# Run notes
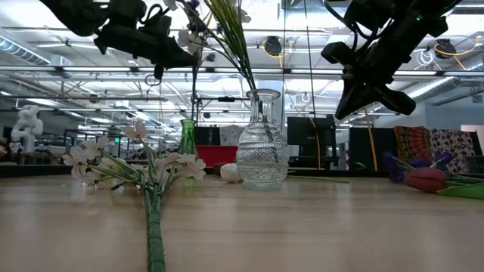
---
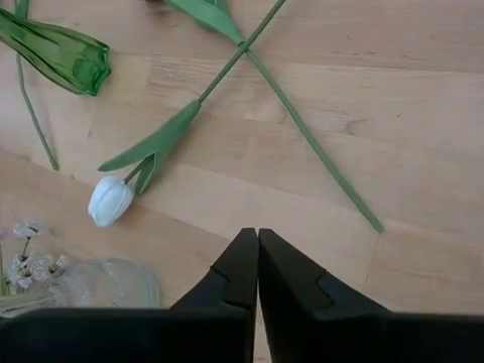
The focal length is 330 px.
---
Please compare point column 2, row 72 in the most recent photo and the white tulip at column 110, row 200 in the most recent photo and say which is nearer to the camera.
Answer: white tulip at column 110, row 200 in the most recent photo
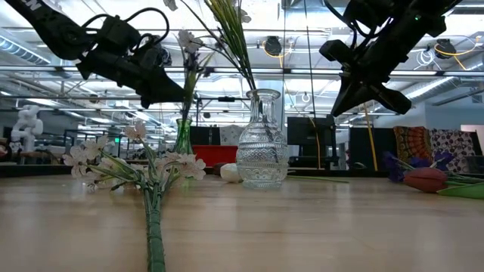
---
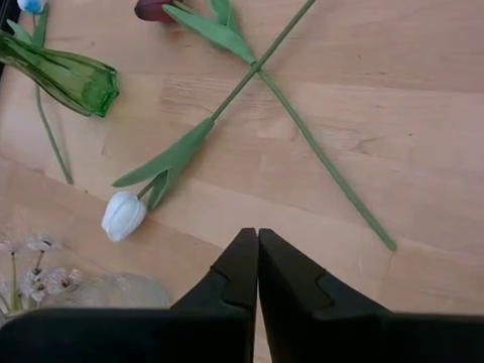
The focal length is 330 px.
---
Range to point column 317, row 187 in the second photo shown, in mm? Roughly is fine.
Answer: 225
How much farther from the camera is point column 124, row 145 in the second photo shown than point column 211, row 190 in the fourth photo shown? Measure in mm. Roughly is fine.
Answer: 41
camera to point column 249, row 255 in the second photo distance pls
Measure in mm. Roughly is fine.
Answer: 81
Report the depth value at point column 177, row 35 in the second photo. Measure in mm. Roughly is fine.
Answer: 304
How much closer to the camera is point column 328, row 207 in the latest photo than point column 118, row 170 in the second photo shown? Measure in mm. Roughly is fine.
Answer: 89
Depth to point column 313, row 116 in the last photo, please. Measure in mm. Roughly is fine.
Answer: 244
